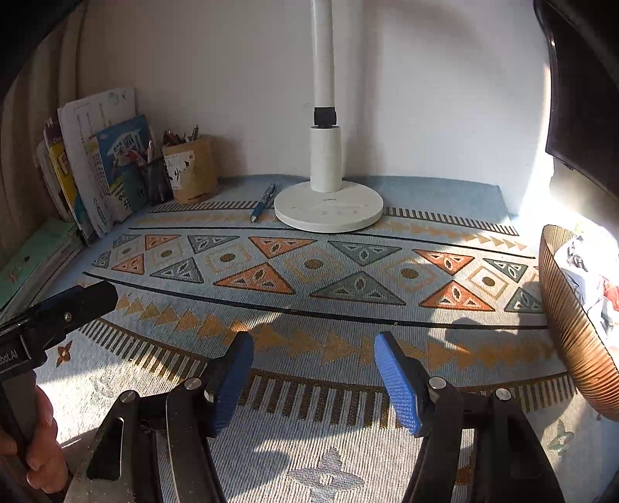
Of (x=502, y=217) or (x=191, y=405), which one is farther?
(x=502, y=217)

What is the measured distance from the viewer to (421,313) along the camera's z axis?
0.191m

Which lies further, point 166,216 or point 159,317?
point 166,216

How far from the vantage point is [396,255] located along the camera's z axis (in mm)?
252

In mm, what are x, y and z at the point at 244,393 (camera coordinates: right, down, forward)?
(-46, 81, 145)

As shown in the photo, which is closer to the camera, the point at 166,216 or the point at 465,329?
the point at 465,329

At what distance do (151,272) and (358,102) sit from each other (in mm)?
395

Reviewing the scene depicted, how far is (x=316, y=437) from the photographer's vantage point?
0.122 metres

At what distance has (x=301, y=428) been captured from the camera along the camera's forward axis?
0.127m

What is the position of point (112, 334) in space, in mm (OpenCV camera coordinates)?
(-207, 61, 176)

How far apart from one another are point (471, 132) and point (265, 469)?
0.504m

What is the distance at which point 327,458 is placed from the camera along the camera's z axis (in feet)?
0.364

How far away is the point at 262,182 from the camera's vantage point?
422mm

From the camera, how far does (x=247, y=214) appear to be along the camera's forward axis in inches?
13.33

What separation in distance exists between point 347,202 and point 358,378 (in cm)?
23.9

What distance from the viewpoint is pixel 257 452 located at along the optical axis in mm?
114

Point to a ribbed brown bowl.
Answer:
(573, 321)

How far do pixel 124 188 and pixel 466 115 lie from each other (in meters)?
0.667
